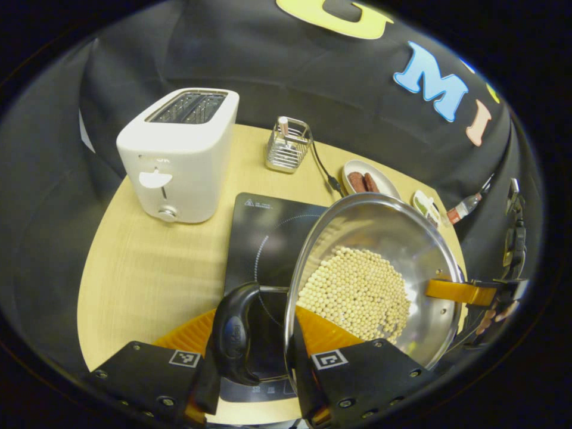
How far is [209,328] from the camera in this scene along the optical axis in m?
0.089

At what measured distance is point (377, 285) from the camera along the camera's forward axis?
217 millimetres

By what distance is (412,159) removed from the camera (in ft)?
2.005

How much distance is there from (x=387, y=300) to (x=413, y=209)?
5.52 inches

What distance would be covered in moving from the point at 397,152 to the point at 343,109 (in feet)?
0.979

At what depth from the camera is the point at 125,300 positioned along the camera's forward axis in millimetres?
153

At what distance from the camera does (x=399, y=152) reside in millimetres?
585

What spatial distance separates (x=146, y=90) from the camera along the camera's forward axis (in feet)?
0.936

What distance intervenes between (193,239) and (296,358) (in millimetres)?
227

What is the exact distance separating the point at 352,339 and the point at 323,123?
0.557 meters

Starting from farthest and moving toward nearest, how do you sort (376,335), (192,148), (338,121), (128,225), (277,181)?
(338,121), (277,181), (128,225), (376,335), (192,148)

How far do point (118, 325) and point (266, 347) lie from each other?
0.191 m

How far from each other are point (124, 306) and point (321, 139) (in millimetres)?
637

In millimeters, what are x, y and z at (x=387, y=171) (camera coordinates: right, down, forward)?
(370, -174, 601)

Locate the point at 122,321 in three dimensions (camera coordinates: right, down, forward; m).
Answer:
(-0.197, 0.155, 0.133)

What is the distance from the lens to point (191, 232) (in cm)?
24.9

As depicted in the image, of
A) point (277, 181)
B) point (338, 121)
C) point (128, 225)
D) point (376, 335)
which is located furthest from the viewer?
point (338, 121)

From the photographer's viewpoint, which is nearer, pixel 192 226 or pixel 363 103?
pixel 192 226

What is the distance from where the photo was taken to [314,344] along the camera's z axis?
0.261 ft

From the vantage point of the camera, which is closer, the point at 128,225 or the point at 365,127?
the point at 128,225

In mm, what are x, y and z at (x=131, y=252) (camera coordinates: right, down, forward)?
(-210, 61, 195)

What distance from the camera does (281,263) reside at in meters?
0.200

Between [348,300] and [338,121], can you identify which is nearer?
[348,300]
